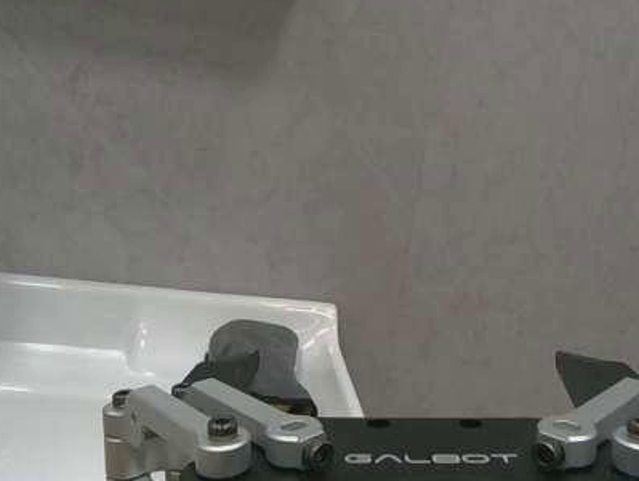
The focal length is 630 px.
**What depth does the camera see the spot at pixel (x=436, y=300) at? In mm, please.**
765 millimetres

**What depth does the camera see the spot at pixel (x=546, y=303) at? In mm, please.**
780 millimetres

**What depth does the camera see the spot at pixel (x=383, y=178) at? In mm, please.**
724 millimetres

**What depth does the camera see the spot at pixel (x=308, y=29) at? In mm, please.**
677 millimetres

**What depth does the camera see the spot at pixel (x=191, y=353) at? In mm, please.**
686 millimetres

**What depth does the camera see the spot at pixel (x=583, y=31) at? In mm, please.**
706 millimetres

